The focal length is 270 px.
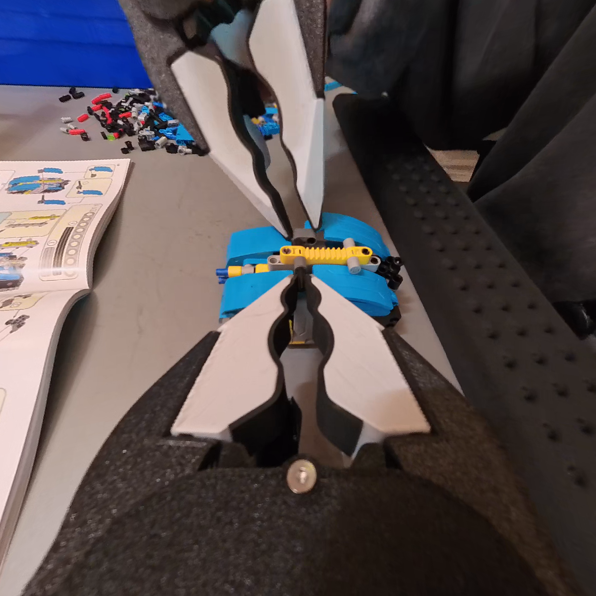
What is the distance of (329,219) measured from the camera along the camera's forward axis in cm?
17.9

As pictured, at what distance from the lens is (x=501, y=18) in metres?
0.224

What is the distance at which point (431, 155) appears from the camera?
336mm

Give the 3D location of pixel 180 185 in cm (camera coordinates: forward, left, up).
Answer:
(29.5, 12.5, 12.1)

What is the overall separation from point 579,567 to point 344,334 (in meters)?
0.163

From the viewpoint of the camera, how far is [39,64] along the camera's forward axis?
0.390m

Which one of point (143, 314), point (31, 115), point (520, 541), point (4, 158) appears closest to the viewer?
point (520, 541)

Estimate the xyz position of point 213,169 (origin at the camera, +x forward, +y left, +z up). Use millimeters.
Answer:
(318, 97, 150)

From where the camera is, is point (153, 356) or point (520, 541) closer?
point (520, 541)

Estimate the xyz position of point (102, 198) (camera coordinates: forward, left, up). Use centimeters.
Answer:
(26.2, 18.5, 9.4)

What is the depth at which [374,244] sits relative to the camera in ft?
0.586

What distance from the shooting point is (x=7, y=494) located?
130mm

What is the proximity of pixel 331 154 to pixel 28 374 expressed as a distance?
368 mm

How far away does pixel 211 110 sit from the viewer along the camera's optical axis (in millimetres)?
142

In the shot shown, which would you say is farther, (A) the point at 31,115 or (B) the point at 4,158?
(A) the point at 31,115

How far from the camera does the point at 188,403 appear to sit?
0.229ft

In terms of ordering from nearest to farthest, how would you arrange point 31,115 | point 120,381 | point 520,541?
point 520,541
point 120,381
point 31,115

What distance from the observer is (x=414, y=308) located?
21.8 centimetres

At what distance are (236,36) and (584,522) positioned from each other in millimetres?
302

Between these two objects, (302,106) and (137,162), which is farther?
(137,162)

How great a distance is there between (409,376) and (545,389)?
0.156 meters

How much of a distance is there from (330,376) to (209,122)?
0.145m

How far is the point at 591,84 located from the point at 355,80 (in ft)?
0.580
